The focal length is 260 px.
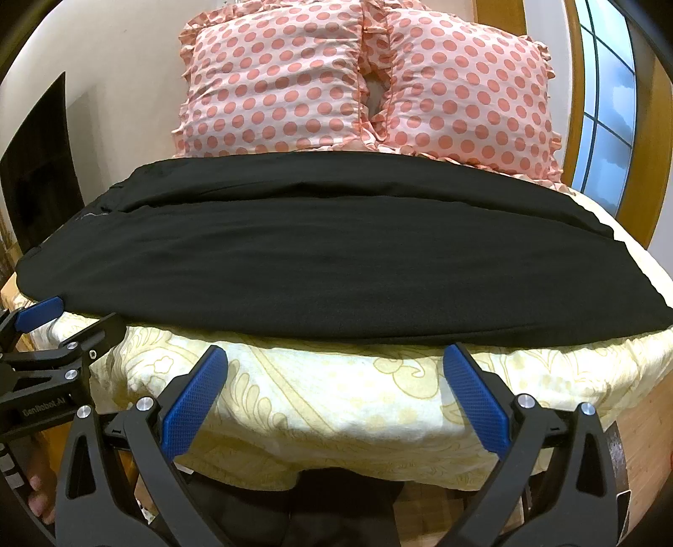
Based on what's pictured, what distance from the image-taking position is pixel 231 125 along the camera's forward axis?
0.438m

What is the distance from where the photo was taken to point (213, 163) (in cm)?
39.9

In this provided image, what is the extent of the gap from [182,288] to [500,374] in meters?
0.187

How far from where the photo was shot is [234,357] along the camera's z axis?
0.112m

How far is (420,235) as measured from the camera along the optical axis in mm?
191

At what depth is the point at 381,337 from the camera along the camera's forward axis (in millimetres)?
114

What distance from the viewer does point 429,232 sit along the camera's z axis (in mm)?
194

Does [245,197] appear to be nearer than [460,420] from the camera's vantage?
No

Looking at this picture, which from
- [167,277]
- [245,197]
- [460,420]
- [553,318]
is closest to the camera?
[460,420]

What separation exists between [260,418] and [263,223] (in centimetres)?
15.8

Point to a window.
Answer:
(606,105)

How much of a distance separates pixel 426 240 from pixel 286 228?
0.354 ft

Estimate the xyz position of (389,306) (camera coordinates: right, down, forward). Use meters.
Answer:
(0.026, 0.016, 0.126)

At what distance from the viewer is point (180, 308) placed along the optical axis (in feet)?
0.421

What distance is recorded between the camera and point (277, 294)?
139mm

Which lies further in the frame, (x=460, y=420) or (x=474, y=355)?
(x=474, y=355)

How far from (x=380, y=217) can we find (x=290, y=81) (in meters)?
0.400

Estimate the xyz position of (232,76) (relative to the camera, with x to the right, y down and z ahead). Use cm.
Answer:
(-21.9, -41.9, 39.8)
